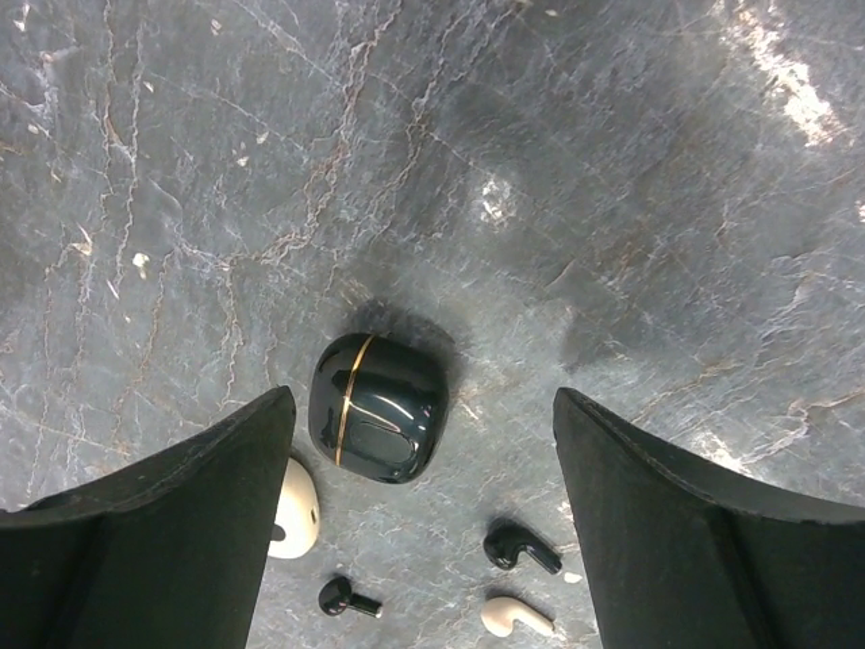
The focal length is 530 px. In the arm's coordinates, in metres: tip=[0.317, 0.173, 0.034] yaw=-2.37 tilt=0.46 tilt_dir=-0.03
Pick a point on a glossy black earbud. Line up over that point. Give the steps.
Glossy black earbud: pixel (508, 540)
Going straight down, the gripper lands at: (436, 374)
Offset right in the image ~ 0.026 m
Offset up in the image ~ -0.077 m
Image right, in the arm's axes = (cos(yaw), sin(yaw)) = (cos(-2.37), sin(-2.37)) = (-0.717, -0.697)
Image up, in the arm's axes = (-sin(yaw), cos(yaw)) = (0.697, -0.717)
Move = offset right * image right + offset up * image up = 0.026 * (-0.717, -0.697) + (-0.077) * (0.697, -0.717) = (-0.072, 0.037) m
Target = tip + move = (0.317, 0.173) + (-0.072, 0.037) = (0.245, 0.210) m
Distance to move = sqrt((-0.072)**2 + 0.037**2) = 0.081 m
Already lined up (within 0.02 m)? 0.081 >= 0.02, so no
